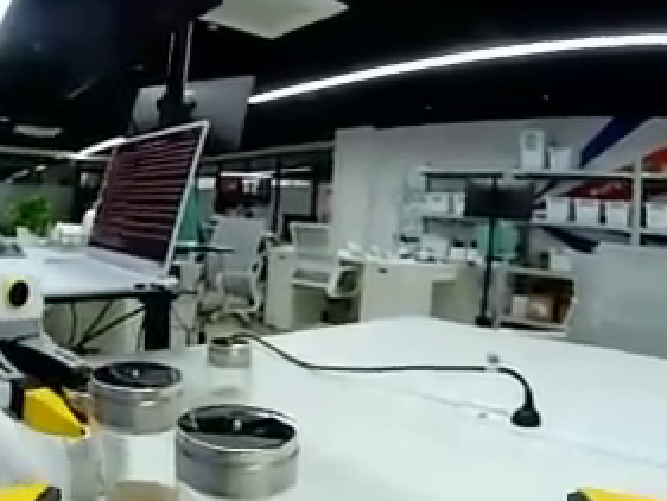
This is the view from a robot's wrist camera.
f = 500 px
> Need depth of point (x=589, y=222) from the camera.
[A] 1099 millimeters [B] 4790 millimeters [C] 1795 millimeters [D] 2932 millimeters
B
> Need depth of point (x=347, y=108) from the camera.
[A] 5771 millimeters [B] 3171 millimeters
A
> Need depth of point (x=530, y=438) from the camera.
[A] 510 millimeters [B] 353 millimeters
A
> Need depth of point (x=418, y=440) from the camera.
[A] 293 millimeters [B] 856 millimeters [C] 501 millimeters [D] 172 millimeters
C
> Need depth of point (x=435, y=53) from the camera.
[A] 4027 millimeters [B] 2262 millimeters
A
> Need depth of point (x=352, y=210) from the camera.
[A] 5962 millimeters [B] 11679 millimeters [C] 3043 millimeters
A
